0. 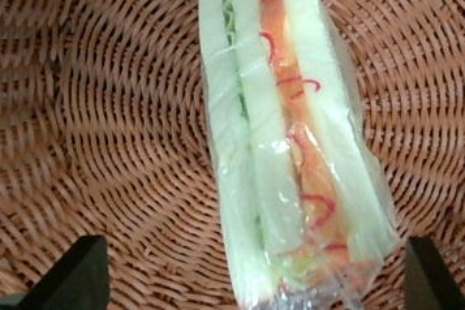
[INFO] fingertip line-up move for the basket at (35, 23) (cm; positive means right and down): (-11.4, -6.6)
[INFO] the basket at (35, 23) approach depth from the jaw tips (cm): 9.2
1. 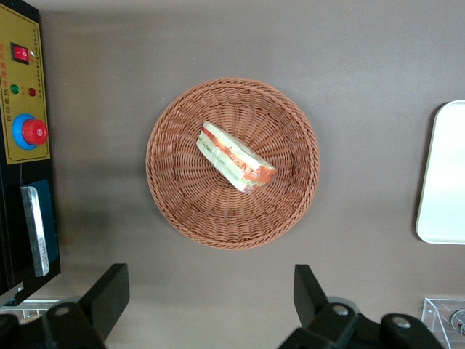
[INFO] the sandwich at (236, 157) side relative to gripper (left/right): right
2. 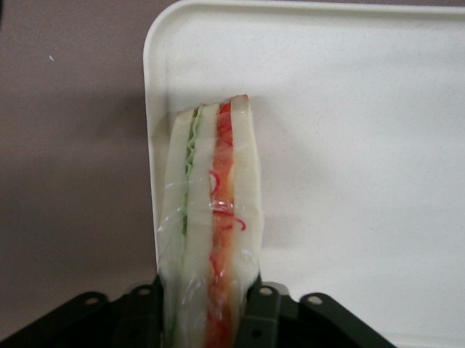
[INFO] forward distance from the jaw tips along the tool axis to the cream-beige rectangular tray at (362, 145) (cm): 4.1
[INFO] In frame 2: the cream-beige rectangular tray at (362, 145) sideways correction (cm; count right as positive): +10.1
